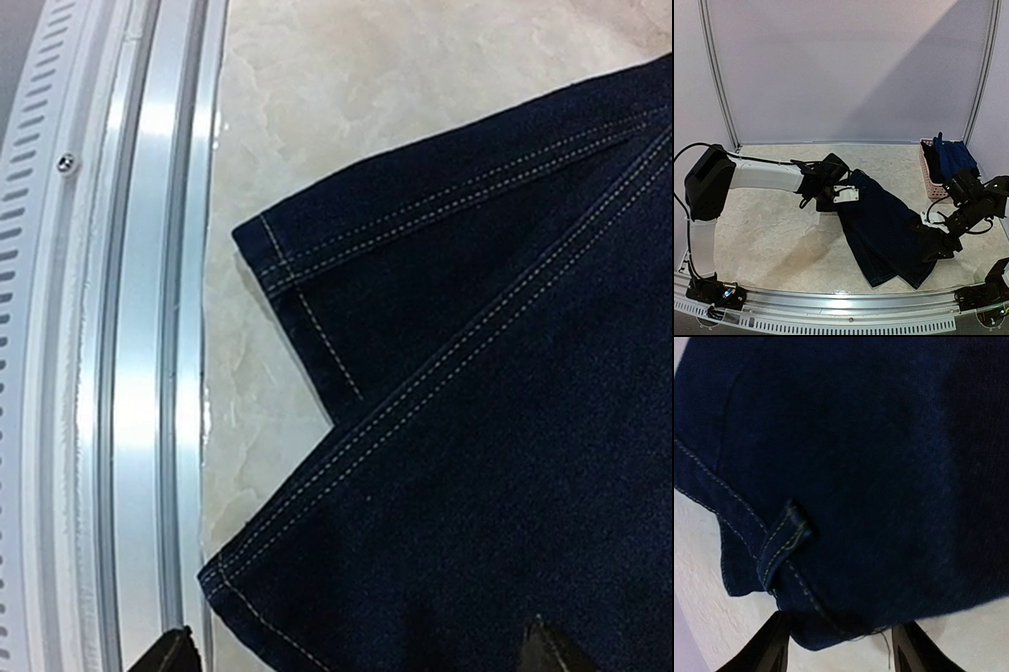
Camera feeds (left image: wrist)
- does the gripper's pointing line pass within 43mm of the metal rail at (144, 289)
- No.
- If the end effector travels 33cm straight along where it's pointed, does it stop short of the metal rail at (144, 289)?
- No.
